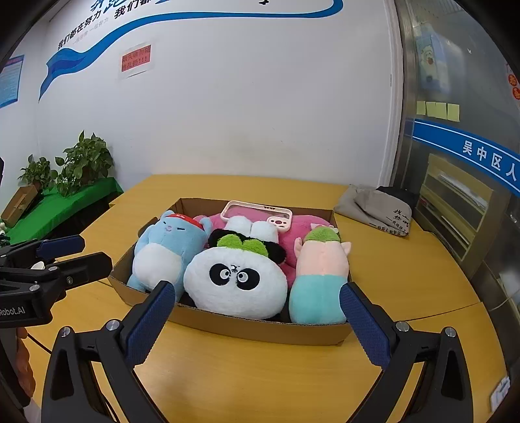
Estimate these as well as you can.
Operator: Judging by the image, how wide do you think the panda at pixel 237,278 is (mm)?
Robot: Around 151 millimeters.
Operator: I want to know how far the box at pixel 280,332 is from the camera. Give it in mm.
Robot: Around 264 millimeters.
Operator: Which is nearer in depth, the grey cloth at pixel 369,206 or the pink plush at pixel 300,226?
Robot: The pink plush.
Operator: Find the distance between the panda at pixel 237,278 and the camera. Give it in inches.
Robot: Around 10.9 inches.
